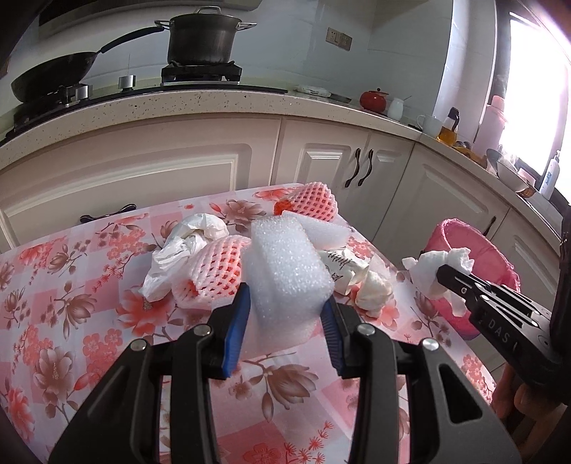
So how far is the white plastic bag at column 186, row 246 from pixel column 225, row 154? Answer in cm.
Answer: It comes to 23.3 cm.
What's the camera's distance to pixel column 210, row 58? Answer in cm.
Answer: Somewhere near 40.0 cm.
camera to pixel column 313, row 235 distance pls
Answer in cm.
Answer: The camera is 26.5 cm from pixel column 313, row 235.
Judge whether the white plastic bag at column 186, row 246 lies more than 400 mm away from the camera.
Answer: No
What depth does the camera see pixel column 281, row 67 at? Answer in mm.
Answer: Approximately 793 mm.
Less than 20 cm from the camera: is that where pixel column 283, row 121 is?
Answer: No
